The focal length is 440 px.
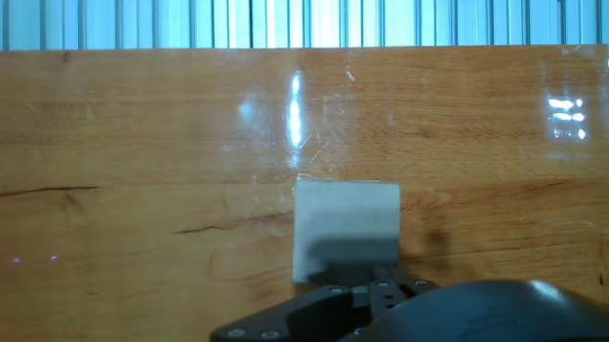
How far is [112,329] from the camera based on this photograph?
1.765 ft

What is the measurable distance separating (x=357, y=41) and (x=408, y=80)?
0.079 meters

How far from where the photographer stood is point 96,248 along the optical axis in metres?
0.539

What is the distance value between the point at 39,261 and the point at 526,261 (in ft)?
1.940

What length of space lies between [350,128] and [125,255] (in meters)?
0.314

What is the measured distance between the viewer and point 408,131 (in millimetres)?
540

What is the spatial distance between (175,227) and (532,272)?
17.33 inches

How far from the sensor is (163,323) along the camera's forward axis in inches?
21.19

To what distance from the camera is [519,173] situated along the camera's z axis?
0.539 m

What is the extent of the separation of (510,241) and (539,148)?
4.69 inches

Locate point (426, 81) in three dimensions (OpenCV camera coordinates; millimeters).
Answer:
(149, -110, 540)

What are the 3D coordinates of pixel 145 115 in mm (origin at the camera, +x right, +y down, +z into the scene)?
(-192, -67, 541)

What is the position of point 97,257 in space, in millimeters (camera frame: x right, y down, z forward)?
(-250, 105, 539)

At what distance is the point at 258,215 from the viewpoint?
540 mm

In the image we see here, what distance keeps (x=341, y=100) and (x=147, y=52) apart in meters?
0.242

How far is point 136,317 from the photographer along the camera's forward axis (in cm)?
53.8

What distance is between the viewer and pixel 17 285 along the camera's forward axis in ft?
1.766

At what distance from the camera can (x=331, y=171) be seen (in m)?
0.540
